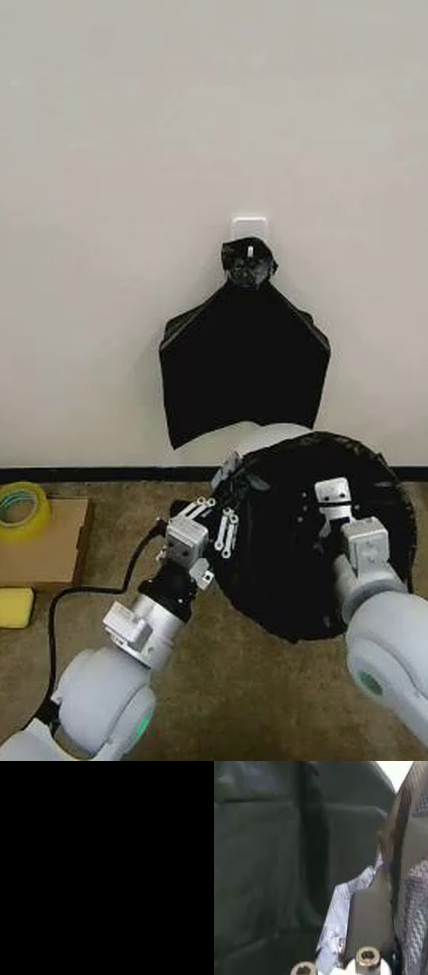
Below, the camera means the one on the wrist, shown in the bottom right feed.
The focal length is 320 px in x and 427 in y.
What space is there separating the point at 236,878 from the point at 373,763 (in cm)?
17.5

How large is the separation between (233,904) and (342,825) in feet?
0.439

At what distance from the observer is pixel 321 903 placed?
383 mm

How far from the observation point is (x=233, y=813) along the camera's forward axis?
33.4cm

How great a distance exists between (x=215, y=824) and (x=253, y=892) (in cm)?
6.5

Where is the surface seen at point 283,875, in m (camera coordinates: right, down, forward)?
(-0.040, 0.007, 0.368)

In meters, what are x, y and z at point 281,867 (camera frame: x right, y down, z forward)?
(-0.042, 0.000, 0.366)

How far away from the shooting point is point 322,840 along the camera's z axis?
0.371 meters

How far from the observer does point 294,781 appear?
36.2 centimetres

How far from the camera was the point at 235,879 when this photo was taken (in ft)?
1.118

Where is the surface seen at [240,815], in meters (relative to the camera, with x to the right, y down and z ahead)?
(-0.079, -0.039, 0.338)

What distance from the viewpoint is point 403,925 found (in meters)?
0.096

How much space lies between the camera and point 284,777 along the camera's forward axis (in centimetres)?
35.7

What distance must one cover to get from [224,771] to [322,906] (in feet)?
0.500

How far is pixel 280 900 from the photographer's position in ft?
1.214

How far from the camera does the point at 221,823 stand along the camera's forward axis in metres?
0.328

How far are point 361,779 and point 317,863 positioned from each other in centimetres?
8.8
